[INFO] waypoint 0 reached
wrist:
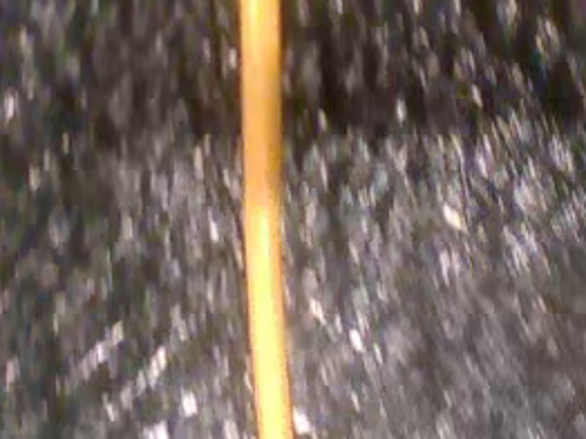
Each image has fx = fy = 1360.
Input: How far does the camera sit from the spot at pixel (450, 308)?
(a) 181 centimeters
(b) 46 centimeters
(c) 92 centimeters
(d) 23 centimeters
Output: d
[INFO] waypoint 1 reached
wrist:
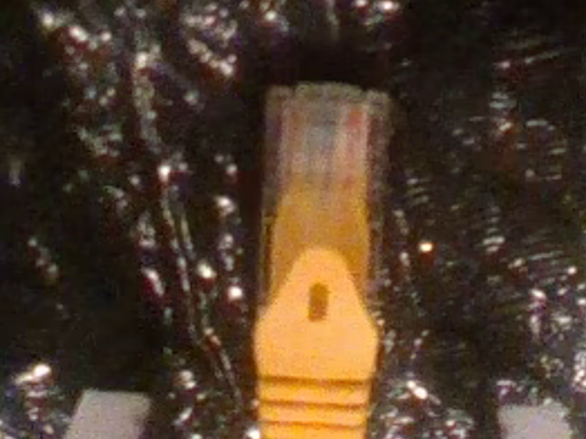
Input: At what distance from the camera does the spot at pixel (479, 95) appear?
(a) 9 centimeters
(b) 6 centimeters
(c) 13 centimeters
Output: c
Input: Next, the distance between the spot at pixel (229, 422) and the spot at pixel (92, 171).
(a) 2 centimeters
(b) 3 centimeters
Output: b
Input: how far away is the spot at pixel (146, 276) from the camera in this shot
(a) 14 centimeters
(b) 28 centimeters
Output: a
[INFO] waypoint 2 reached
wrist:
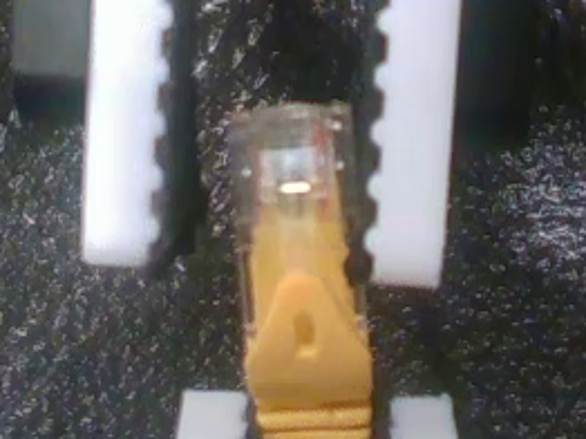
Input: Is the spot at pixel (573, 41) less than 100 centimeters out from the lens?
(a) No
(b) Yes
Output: b
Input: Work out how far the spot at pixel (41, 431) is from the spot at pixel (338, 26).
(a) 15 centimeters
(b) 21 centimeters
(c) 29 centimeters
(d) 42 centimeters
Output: a
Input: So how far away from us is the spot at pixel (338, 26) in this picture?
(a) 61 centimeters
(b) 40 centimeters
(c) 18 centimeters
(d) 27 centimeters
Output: b
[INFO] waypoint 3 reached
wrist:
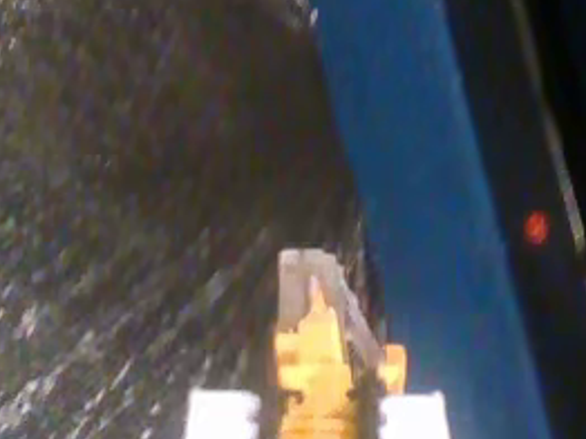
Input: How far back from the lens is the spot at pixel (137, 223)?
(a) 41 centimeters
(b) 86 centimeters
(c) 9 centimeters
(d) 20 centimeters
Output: a
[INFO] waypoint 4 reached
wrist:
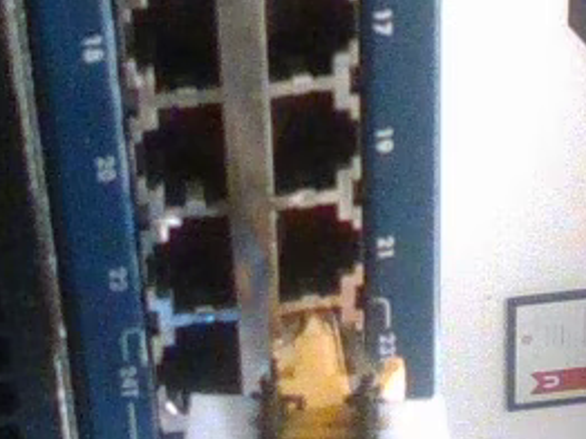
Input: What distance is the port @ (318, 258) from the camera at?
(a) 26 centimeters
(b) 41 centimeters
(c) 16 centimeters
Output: c
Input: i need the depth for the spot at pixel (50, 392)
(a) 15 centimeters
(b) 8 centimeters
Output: a
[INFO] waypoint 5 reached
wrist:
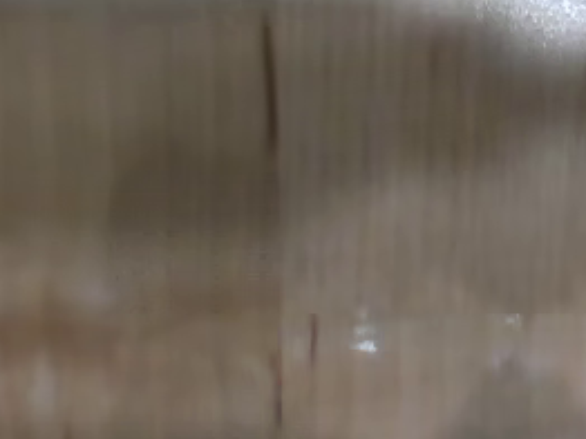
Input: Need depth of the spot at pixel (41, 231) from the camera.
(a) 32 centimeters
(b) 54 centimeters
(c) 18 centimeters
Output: c
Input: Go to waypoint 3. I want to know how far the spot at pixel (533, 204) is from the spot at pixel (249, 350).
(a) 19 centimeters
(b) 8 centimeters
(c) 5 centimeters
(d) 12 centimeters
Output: d
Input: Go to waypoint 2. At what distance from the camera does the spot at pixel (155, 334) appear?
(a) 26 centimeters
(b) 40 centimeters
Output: b
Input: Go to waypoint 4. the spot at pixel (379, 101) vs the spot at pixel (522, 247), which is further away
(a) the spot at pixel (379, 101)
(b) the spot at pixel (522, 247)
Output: b
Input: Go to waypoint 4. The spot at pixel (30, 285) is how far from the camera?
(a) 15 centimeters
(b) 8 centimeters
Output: a
